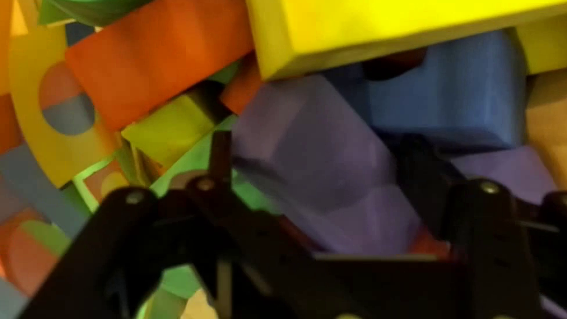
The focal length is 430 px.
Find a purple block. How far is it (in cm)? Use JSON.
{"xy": [312, 157], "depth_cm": 15.2}
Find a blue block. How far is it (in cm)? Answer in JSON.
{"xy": [454, 101], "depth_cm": 14.5}
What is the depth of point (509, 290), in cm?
7.5
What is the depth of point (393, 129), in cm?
15.9
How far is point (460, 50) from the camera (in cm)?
14.3
